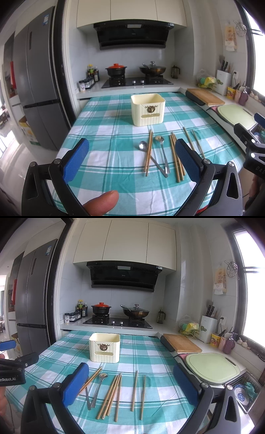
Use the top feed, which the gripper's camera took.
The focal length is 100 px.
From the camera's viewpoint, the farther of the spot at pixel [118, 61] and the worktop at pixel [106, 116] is the spot at pixel [118, 61].
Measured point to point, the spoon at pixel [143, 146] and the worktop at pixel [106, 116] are 0.33 m apart.
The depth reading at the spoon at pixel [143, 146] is 0.38 m.
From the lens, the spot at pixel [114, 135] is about 0.47 m away.
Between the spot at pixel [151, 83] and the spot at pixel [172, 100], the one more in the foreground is the spot at pixel [172, 100].
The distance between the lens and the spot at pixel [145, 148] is 0.38 m.
